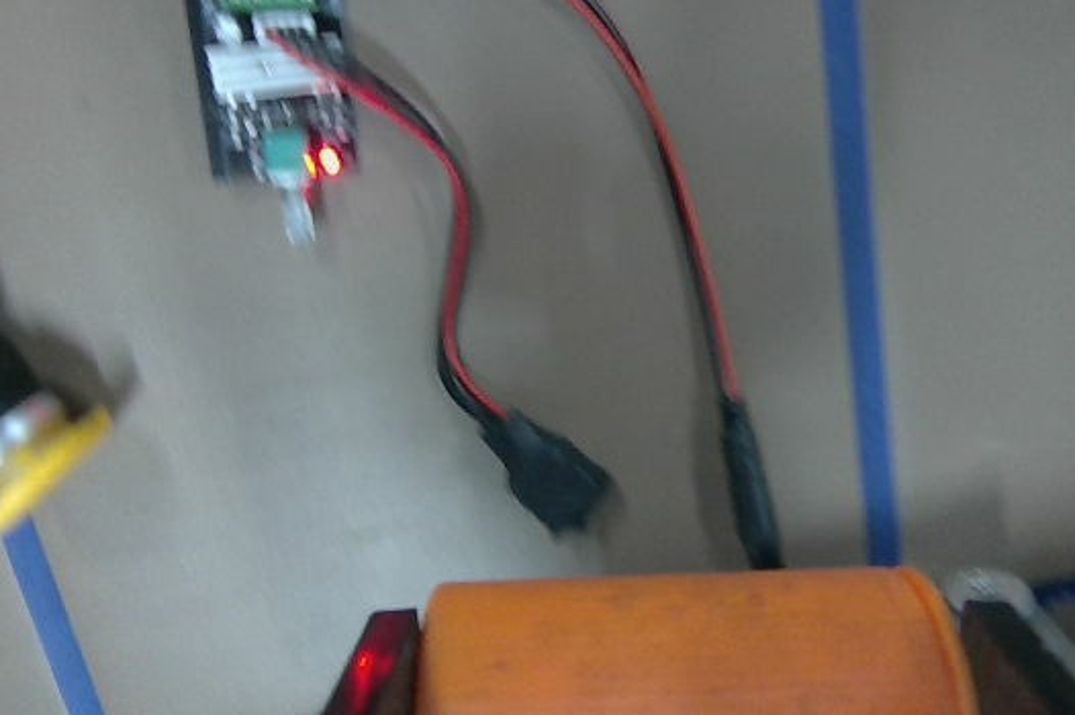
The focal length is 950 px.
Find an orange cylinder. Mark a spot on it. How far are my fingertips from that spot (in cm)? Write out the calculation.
Where the fingertips would meet: pixel (684, 633), depth ~ 16.0 cm
Orange cylinder: pixel (793, 673), depth ~ 11.9 cm
Ahead = object depth - fingertip depth = 11.9 - 16.0 = -4.1 cm
Right of the fingertips ~ 1.1 cm
Down from the fingertips ~ -1.0 cm
Total distance = sqrt(ahead**2 + right**2 + down**2) = sqrt((-4.1)**2 + 1.1**2 + (-1.0)**2) = 4.4 cm
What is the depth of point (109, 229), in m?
0.243
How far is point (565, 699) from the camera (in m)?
0.116
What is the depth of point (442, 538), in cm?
27.0
